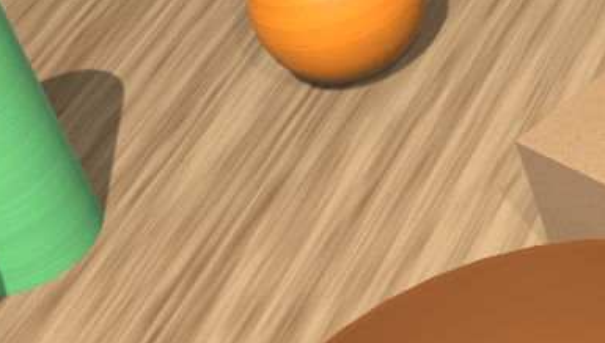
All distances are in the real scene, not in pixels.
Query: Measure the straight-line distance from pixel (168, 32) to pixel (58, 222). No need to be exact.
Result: 16 centimeters.
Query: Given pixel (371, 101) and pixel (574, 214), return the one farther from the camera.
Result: Pixel (371, 101).
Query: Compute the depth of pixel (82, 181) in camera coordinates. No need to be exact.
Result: 77 centimeters.
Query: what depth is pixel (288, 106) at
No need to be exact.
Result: 81 centimeters.
